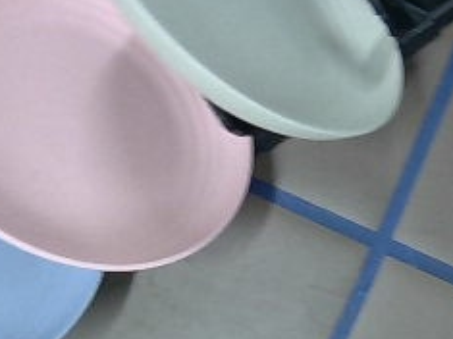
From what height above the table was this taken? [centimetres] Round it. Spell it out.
fifty-four centimetres

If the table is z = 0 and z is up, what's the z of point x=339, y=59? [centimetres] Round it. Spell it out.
four centimetres

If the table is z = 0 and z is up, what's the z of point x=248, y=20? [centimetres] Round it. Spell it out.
eight centimetres

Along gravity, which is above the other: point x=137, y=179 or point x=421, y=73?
point x=137, y=179

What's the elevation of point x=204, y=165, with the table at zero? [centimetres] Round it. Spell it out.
four centimetres

